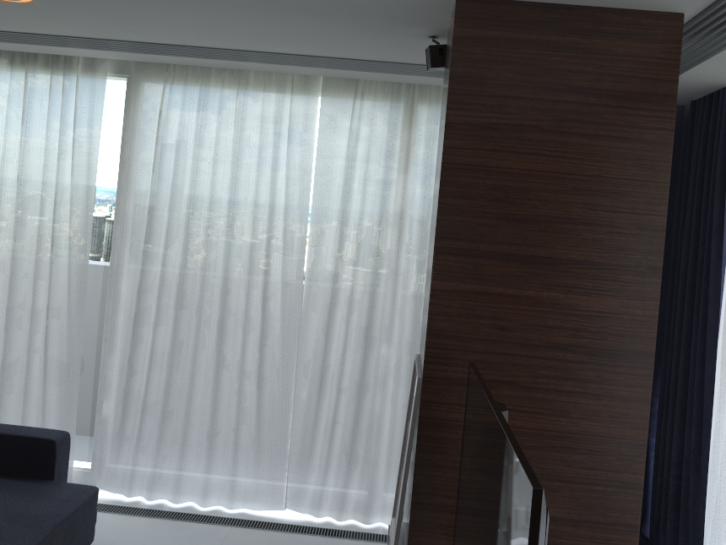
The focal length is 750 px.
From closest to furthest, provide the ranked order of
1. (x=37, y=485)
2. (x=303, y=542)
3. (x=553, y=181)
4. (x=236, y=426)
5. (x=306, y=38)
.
(x=553, y=181) → (x=306, y=38) → (x=37, y=485) → (x=303, y=542) → (x=236, y=426)

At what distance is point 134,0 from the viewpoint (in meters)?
3.00

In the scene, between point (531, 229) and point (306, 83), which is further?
point (306, 83)

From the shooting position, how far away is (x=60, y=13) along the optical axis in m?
3.31

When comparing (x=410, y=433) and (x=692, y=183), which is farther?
(x=692, y=183)

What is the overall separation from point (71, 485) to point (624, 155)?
304 centimetres

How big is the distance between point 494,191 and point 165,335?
8.37 feet

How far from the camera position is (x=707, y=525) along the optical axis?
12.4 ft

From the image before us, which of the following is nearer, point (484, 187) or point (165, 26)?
point (484, 187)

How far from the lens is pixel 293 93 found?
14.0 feet

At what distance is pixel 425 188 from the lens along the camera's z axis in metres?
4.23

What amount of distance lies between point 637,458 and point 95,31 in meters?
3.08

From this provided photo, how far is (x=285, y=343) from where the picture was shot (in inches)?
172

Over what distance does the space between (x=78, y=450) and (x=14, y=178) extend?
170cm

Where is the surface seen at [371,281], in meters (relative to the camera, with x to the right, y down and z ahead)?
(0.05, 0.05, 4.30)

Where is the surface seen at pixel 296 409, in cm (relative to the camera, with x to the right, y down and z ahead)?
(-38, 79, 439)

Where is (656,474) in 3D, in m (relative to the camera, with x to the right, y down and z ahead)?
(1.62, 1.11, 4.20)

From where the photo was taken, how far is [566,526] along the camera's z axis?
2.65 m

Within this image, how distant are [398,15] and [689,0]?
3.46ft

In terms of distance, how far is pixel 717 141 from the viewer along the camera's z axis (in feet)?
12.0

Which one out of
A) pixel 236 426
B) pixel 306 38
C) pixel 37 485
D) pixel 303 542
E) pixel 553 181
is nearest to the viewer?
pixel 553 181

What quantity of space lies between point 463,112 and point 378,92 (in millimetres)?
1773

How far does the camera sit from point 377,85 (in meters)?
4.26
